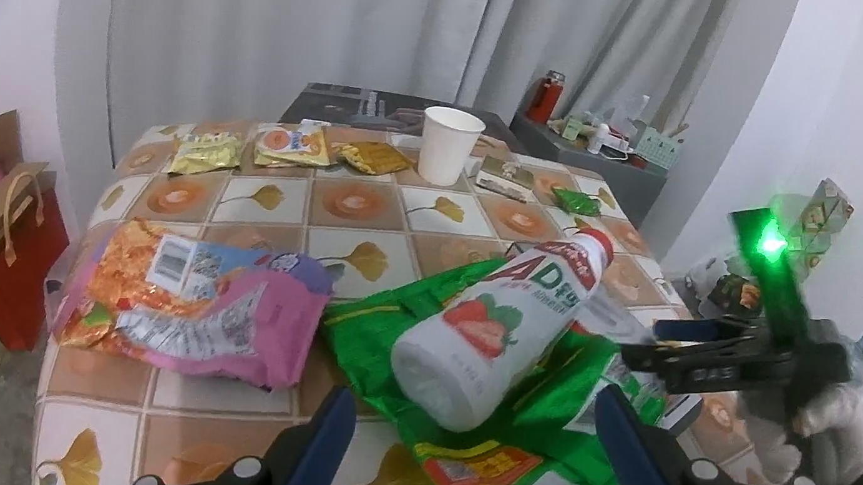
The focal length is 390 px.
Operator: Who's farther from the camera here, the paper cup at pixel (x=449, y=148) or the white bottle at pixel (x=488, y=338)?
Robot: The paper cup is the more distant one.
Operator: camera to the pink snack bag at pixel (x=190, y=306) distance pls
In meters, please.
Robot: That's 0.224 metres.
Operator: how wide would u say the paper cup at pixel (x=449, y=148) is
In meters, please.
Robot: Close to 0.062 metres.
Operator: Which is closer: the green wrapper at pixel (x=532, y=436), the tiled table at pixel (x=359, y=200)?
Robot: That would be the green wrapper.
